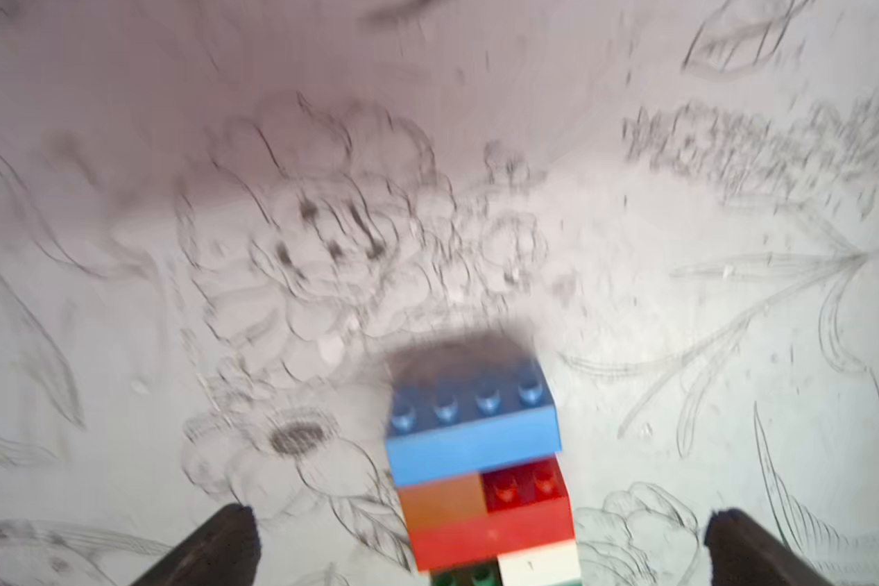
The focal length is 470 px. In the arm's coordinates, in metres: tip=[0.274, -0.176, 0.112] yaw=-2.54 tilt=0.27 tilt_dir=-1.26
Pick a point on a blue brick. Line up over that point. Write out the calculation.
Blue brick: pixel (476, 424)
Spot straight below the gripper: (467, 344)
Offset right in the picture ≈ 0.002 m
Offset up in the picture ≈ -0.017 m
Picture right, in the arm's axes = (cos(yaw), sin(yaw)) = (cos(-2.54), sin(-2.54)) = (-0.824, -0.566)
Picture up, in the arm's axes = (-sin(yaw), cos(yaw)) = (0.566, -0.824)
Move = offset right × picture right + offset up × picture up = 0.002 × (-0.824, -0.566) + (-0.017) × (0.566, -0.824) = (-0.011, 0.013) m
Target = tip + move = (0.274, -0.176) + (-0.011, 0.013) = (0.263, -0.163) m
Length of the move = √((-0.011)² + 0.013²) = 0.017 m
Already lined up (within 0.02 m)? 0.017 < 0.02, so yes
